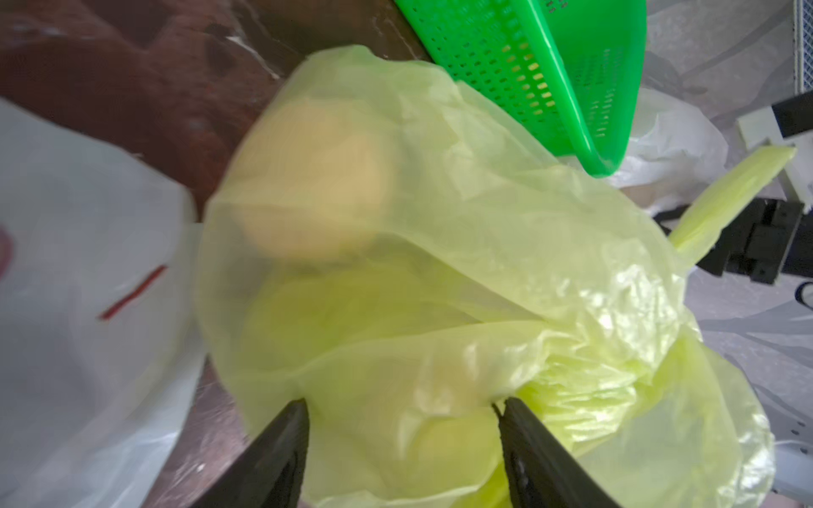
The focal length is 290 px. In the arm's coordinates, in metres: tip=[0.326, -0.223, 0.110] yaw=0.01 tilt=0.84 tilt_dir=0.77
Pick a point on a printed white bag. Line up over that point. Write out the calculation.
Printed white bag: at (88, 263)
Spot straight below the gripper: (303, 352)
Error right in the image ≈ -0.085 m
Error up in the image ≈ 0.047 m
Image right, in the arm's axes = (cos(yaw), sin(yaw)) = (cos(0.01), sin(0.01)) = (1.000, 0.010)
Image up, in the arm's axes = (-sin(yaw), cos(yaw)) = (-0.010, 1.000)
Move = error right · image right + error up · image up = -0.085 · (1.000, 0.010) + 0.047 · (-0.010, 1.000) = (-0.085, 0.046) m
Goal = tip + move = (0.326, -0.223) + (-0.085, 0.046) = (0.241, -0.177) m
Length of the move = √((-0.085)² + 0.046²) = 0.097 m
Lined up before moving (within 0.02 m)? 0.097 ≥ 0.02, so no
